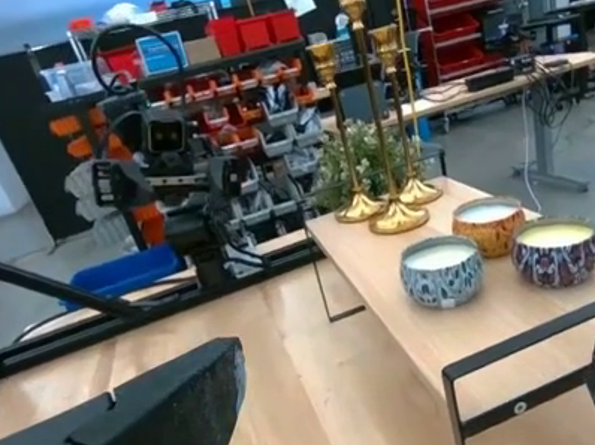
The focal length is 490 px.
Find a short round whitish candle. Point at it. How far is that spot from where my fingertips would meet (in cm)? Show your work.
Where the fingertips would meet: at (415, 351), depth ~ 10.9 cm
Short round whitish candle: at (443, 266), depth ~ 34.2 cm
Ahead = object depth - fingertip depth = 34.2 - 10.9 = 23.3 cm
Right of the fingertips ~ 4.2 cm
Down from the fingertips ~ -2.0 cm
Distance = sqrt(ahead**2 + right**2 + down**2) = sqrt(23.3**2 + 4.2**2 + (-2.0)**2) = 23.8 cm
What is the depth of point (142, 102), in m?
0.629
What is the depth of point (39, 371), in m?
0.739
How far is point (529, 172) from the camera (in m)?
3.474
